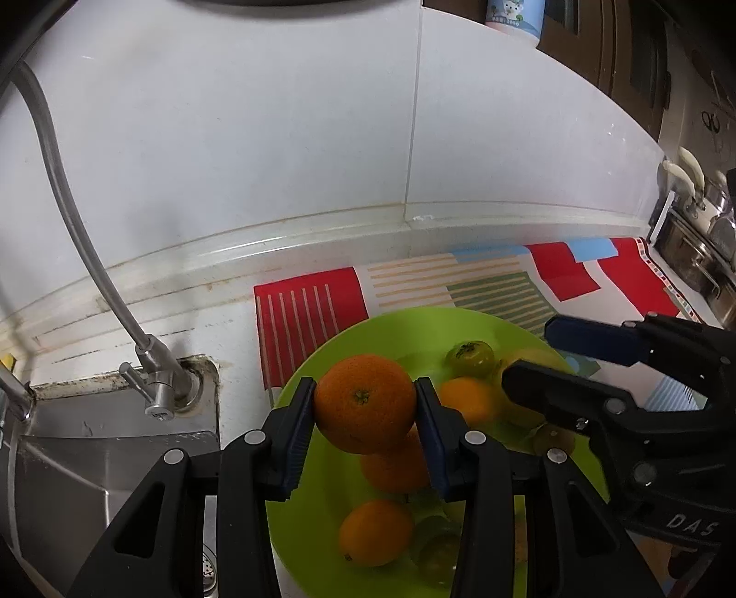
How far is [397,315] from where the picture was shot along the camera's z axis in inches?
7.92

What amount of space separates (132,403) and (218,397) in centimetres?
9.6

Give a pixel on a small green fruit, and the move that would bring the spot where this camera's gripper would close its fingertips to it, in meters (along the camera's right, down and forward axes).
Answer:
[469,359], offset (0.066, -0.005, 0.036)

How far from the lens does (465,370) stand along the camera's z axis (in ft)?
0.55

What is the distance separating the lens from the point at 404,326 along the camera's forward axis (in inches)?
7.81

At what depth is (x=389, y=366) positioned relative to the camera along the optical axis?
0.345 ft

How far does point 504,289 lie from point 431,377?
13.2 cm

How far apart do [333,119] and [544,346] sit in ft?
0.76

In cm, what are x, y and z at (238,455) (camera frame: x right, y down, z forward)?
(-3.5, 4.0, 6.6)

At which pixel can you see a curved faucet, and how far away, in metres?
[152, 391], 0.140 metres

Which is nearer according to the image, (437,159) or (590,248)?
(437,159)

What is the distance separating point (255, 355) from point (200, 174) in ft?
0.47

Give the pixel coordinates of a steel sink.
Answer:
(92, 483)

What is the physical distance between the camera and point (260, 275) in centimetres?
22.9

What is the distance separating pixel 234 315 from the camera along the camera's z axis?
0.22 m

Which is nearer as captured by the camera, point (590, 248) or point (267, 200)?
point (267, 200)

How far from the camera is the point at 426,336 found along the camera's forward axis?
196mm

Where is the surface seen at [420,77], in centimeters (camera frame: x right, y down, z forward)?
(4.3, -18.1, 15.9)

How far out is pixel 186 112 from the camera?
12.8cm

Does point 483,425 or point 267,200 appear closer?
point 483,425

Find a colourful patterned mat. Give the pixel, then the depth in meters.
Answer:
(313,308), 0.218 meters

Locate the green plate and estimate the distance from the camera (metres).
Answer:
(313, 529), 0.107 metres
